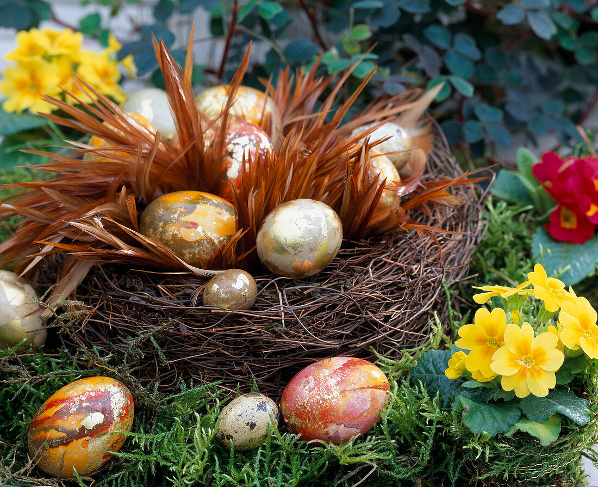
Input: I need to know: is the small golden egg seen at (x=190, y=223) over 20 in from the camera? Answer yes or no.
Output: No
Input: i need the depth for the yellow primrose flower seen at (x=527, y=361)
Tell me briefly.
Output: 13.9 in from the camera.
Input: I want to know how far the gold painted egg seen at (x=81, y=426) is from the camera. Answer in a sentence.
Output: It's roughly 14.4 in from the lens.
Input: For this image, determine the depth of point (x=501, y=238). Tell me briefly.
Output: Estimated at 20.4 in.
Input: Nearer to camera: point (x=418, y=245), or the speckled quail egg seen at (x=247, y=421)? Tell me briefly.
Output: Going with the speckled quail egg seen at (x=247, y=421).
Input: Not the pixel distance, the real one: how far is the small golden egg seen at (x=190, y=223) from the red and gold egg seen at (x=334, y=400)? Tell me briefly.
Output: About 5.0 in, straight-line.
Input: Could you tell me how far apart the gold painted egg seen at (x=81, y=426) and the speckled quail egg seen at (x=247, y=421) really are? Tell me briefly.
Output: About 3.3 in apart.
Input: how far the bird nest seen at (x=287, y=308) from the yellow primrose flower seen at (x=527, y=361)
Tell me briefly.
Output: approx 4.9 in
